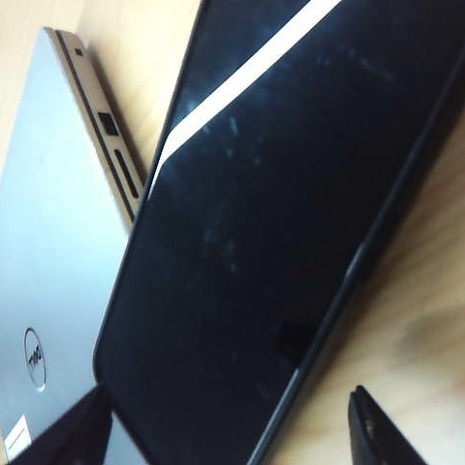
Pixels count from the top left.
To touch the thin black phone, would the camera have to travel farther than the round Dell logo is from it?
no
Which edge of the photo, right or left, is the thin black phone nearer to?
right
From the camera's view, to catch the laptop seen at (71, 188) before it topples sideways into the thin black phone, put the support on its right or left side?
right
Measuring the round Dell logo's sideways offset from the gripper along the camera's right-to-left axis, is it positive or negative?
positive
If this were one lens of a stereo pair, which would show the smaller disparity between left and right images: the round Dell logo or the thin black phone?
the round Dell logo
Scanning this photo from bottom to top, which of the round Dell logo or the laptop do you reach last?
the laptop
